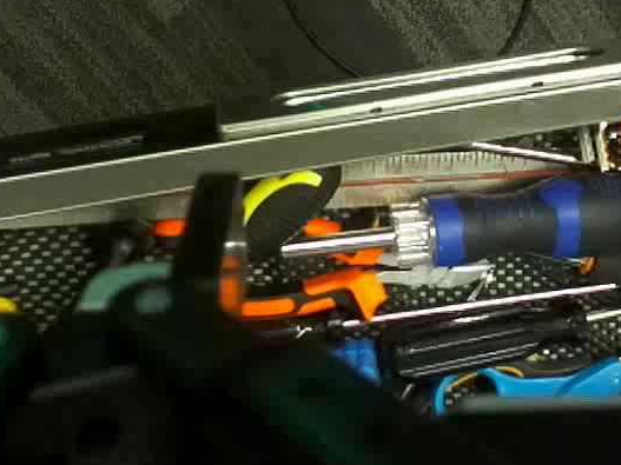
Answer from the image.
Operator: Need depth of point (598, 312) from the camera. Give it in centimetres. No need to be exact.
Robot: 46 centimetres.
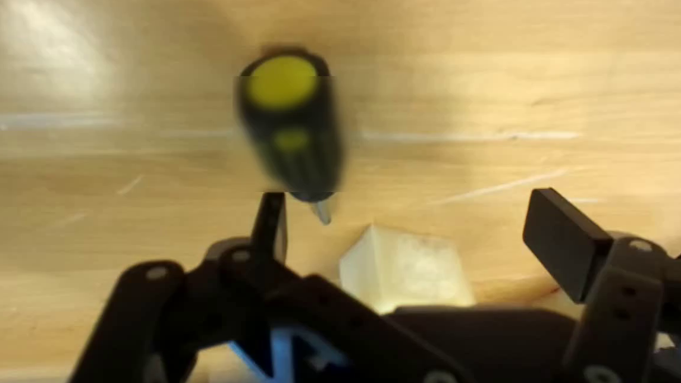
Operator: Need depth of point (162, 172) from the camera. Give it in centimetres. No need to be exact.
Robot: 19 centimetres.
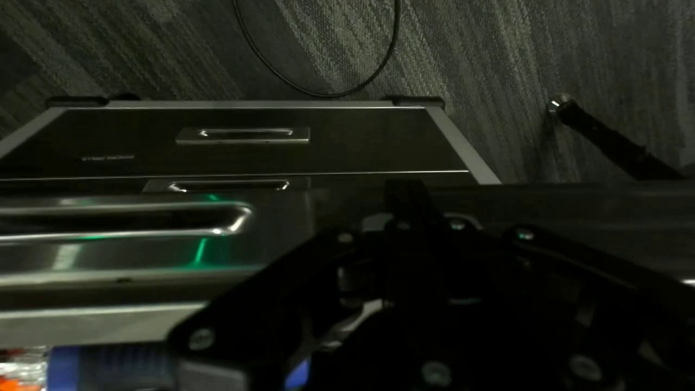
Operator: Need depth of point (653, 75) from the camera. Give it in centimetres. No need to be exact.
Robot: 111 centimetres.
